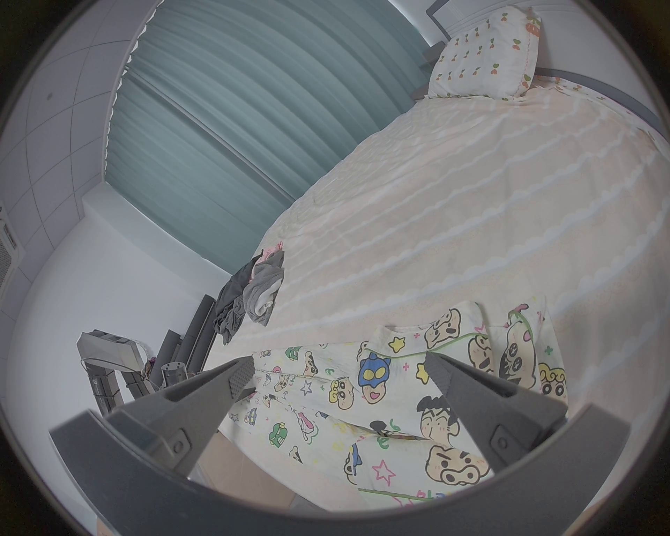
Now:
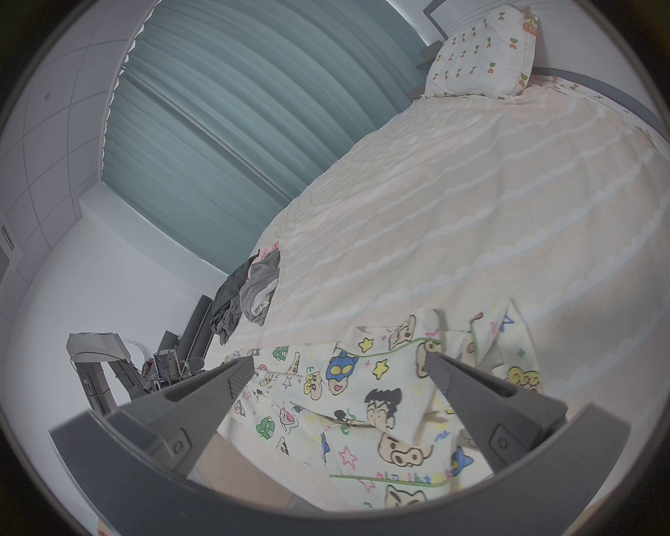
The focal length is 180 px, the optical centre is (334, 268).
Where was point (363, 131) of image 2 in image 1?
[367, 132]
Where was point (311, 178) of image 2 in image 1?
[314, 178]
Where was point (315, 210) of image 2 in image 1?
[319, 210]
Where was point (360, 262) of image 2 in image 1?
[365, 263]
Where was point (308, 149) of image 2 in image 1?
[311, 150]
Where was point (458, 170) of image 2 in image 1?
[463, 171]
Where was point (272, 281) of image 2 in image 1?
[276, 281]
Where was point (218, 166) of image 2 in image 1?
[222, 167]
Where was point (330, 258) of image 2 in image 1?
[335, 258]
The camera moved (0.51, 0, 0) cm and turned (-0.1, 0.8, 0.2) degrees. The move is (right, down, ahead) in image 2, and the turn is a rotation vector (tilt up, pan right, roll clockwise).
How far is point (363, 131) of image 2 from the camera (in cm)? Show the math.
In image 1: (367, 132)
Lens distortion: too large to triangulate
Estimated depth ≈ 118.0 cm
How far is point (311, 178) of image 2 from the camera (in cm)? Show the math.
In image 1: (314, 178)
Lens distortion: too large to triangulate
Estimated depth ≈ 149.3 cm
